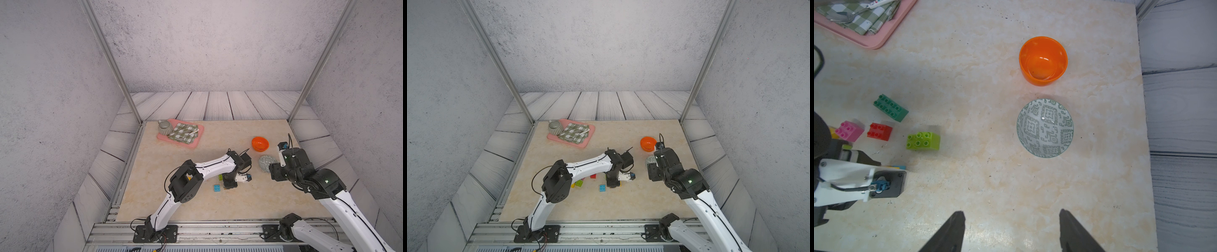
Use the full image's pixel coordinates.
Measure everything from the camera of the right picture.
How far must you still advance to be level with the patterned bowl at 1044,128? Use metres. Around 0.242 m forward.
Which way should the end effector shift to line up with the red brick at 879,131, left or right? Hmm, left.
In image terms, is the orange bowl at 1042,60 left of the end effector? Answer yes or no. No
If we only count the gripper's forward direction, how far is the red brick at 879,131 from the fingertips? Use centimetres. Around 21.8 cm to go.
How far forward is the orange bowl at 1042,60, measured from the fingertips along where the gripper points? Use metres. Approximately 0.356 m.
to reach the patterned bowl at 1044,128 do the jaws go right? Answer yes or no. Yes
